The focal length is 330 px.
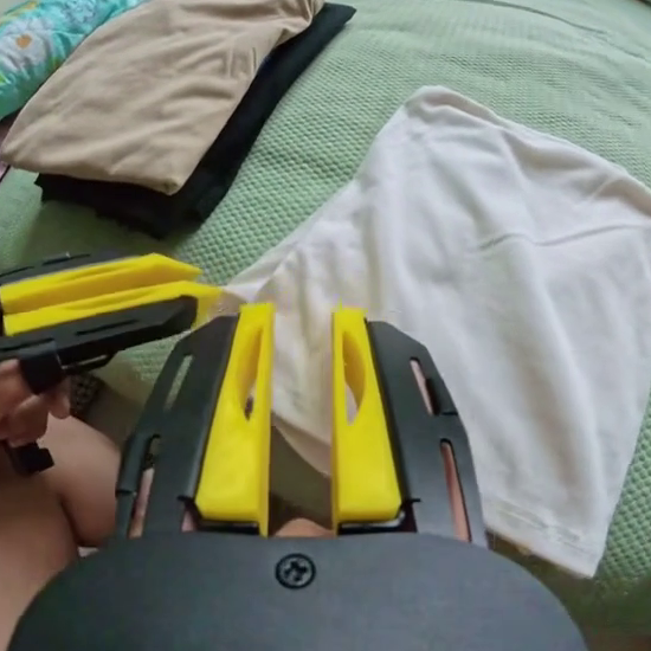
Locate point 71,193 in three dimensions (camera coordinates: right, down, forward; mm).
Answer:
(-308, -161, 313)

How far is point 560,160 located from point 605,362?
179mm

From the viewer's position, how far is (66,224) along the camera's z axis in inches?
13.44

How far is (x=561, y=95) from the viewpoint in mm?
288

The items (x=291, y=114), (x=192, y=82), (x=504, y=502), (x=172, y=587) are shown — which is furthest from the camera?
(x=291, y=114)

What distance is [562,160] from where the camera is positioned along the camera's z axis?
0.232m

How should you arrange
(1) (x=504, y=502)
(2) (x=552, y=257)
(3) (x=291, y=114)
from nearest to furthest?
(1) (x=504, y=502) < (2) (x=552, y=257) < (3) (x=291, y=114)

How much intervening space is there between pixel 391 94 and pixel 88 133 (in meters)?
0.330

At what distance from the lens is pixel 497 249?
220 mm

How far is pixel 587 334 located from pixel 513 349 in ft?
0.210

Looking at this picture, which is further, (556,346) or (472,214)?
(472,214)

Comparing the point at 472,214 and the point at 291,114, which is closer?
the point at 472,214

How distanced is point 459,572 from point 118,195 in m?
0.356

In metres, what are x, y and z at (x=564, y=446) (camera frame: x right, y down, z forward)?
(0.154, 0.078, 0.175)

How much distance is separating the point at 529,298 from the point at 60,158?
443 mm

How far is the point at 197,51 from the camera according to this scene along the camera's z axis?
27.5 cm

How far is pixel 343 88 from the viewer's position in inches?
12.78

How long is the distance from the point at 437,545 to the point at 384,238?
0.203 m

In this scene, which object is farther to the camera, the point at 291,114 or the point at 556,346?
the point at 291,114

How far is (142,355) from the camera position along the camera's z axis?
28.5 centimetres

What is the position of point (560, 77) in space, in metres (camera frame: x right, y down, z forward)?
(0.312, -0.319, 0.296)

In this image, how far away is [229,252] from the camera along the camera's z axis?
287mm

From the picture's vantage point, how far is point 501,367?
20.0 centimetres
